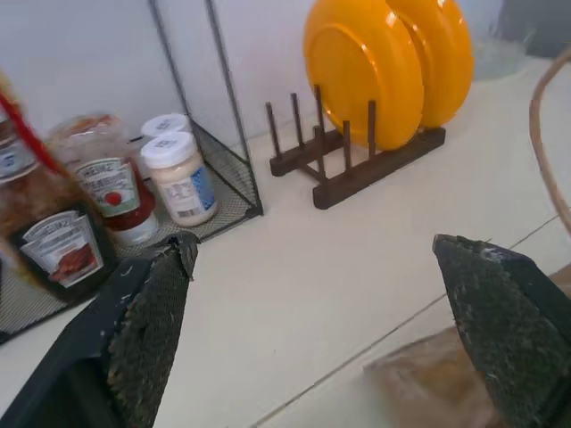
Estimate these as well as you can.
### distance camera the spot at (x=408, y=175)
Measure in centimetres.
around 42.1 centimetres

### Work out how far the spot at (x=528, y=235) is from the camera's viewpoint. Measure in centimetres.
around 32.0 centimetres

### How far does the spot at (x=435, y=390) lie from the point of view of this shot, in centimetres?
around 23.1 centimetres

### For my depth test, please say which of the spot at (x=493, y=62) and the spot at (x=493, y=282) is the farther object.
the spot at (x=493, y=62)

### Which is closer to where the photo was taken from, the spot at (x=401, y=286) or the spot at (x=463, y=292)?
the spot at (x=463, y=292)

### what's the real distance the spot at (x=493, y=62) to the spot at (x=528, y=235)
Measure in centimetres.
around 40.4 centimetres

